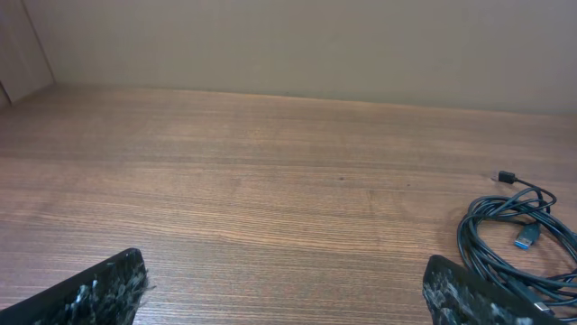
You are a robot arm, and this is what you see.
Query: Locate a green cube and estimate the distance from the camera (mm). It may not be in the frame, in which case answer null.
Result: null
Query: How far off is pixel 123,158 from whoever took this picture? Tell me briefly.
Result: Looking through the camera, pixel 123,158 is about 401mm away.
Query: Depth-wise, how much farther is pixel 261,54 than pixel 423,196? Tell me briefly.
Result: Pixel 261,54 is more remote from the camera than pixel 423,196 by 206mm.
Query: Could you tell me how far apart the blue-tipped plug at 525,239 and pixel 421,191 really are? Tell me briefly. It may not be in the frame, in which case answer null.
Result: The vector from the blue-tipped plug at 525,239 to pixel 421,191 has a length of 113mm.
